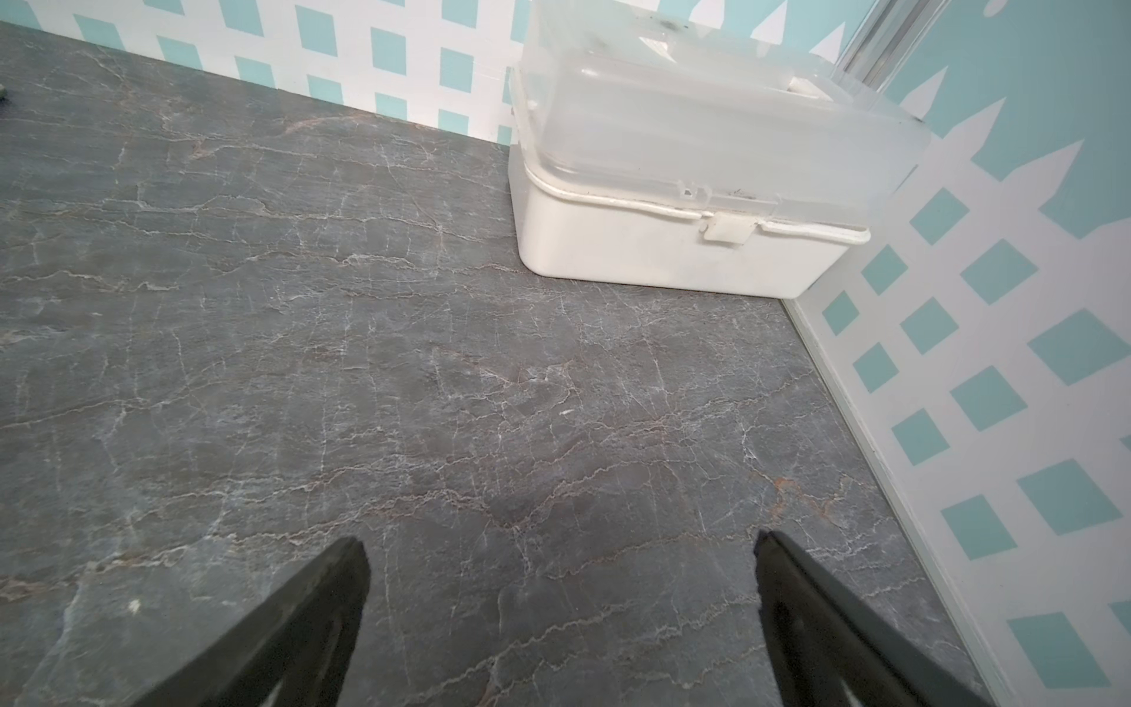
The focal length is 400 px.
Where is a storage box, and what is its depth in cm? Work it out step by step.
Pixel: (708, 163)
Edges: (516, 132), (911, 168)
Apparent span = √((911 - 516)² + (168 - 132)²) = 397 px
Actual span ≈ 25.6 cm
Depth = focal length × actual span / apparent span = 400 × 25.6 / 397 = 25.8 cm
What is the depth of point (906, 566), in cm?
21.7
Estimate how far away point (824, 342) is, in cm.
36.7
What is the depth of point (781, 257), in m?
0.303
